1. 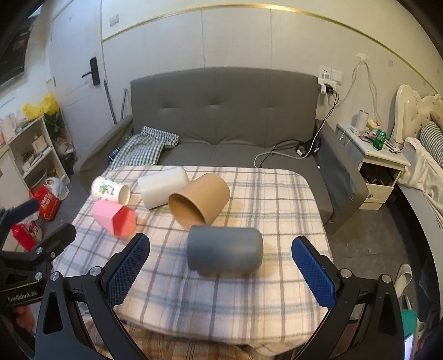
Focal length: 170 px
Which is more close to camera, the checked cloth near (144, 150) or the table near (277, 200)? table
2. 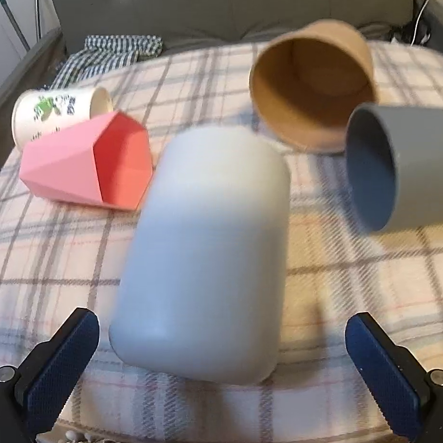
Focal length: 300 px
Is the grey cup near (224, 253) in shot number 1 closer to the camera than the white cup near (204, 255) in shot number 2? no
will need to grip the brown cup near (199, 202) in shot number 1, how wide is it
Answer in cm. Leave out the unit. 7.7
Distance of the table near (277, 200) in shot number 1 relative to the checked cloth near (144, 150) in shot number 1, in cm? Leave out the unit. 74.3
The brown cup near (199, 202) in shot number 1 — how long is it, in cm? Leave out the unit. 11.7
